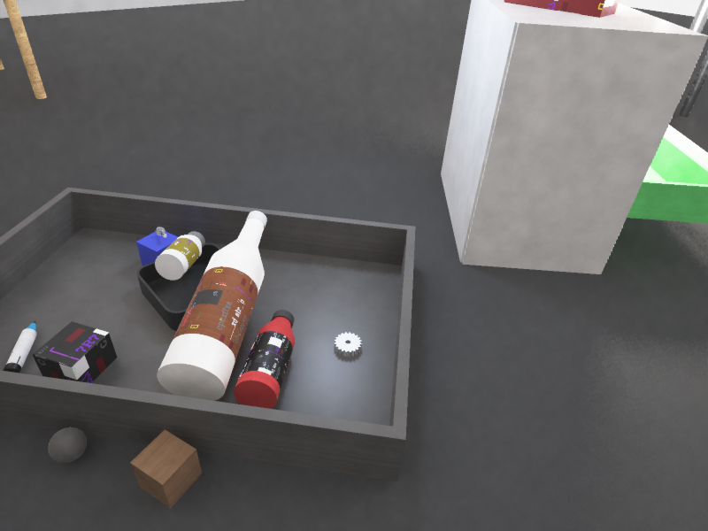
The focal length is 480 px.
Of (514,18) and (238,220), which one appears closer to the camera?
(514,18)

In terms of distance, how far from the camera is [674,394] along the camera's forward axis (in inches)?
24.56

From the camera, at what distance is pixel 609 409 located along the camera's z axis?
1.964 ft

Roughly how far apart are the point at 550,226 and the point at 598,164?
0.387ft

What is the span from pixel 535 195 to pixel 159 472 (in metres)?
0.634

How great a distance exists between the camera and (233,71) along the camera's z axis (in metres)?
1.735

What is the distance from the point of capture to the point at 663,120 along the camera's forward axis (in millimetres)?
673

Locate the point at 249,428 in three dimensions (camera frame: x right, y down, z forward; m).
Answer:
(-0.106, 0.165, 0.485)

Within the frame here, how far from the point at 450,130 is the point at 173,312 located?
693 mm

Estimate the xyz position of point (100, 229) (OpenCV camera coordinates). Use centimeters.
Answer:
(-45.3, -6.4, 85.5)

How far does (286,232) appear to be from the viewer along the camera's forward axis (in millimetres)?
807

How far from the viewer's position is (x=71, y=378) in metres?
0.560

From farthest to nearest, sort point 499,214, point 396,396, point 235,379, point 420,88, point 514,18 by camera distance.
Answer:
point 420,88 → point 499,214 → point 514,18 → point 235,379 → point 396,396

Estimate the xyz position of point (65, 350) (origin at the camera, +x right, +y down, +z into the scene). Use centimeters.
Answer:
(-34.0, 10.1, 56.4)

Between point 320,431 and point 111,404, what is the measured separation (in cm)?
21.7

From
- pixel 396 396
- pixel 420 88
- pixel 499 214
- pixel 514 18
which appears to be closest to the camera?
pixel 396 396

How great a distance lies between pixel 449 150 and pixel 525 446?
2.195 feet

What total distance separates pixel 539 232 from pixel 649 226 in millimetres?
355

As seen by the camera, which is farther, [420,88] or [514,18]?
[420,88]

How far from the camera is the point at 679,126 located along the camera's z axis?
59.38 inches

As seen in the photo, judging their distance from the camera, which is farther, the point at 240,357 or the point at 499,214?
the point at 499,214

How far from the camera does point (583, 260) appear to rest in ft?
2.682

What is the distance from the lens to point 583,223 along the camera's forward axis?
775 millimetres
